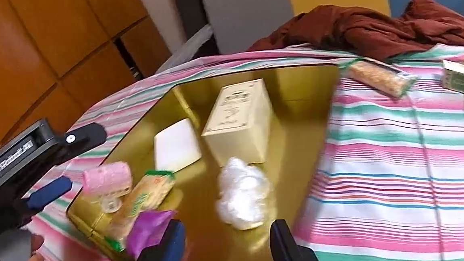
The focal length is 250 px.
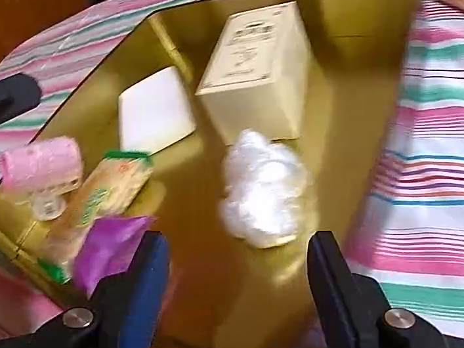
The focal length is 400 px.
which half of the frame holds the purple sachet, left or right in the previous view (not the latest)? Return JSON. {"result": "left"}
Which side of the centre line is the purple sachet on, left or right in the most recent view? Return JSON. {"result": "left"}
